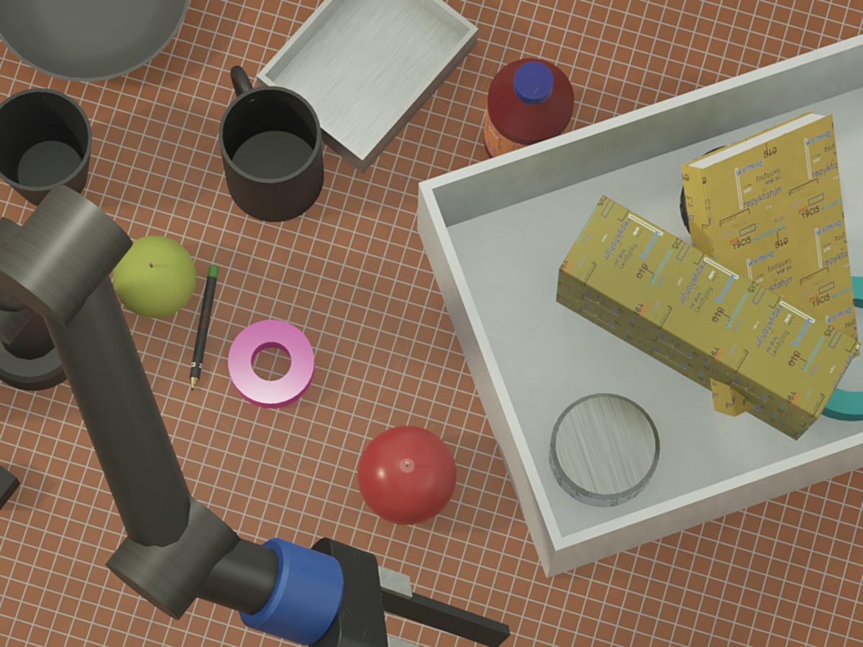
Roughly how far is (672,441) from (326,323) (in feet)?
0.950

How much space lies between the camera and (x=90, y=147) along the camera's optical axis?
7.002 ft

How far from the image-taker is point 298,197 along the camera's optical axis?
2.167 meters

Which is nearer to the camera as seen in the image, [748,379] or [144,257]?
[748,379]

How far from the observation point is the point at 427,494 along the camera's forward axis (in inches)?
82.34

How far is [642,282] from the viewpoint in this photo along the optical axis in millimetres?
2012

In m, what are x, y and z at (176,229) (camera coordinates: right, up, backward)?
(-0.204, 0.075, -2.208)

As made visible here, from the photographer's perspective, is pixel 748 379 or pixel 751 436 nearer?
pixel 748 379

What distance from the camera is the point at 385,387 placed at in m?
2.177

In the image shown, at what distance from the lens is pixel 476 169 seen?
2099 mm

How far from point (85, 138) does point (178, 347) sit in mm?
180

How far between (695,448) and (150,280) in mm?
446

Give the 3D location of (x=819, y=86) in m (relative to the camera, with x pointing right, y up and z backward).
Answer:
(0.309, 0.189, -2.199)

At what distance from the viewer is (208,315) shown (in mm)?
2183

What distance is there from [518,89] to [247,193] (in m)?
0.231

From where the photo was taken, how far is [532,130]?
2.126 metres

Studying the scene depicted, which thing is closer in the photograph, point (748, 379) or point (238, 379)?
point (748, 379)
